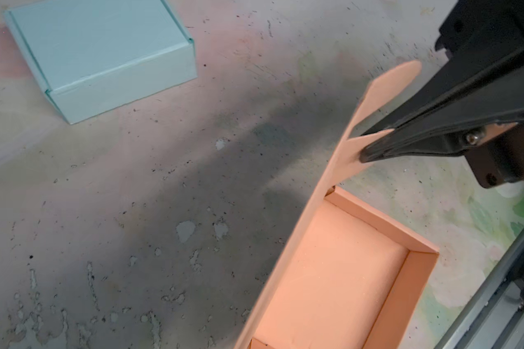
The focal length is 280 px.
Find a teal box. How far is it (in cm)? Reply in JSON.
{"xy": [105, 43], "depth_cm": 28.2}
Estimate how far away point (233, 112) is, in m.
0.34
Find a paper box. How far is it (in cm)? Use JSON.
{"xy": [327, 322], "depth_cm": 26.5}
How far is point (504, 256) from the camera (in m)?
0.34
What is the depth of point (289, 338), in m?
0.26
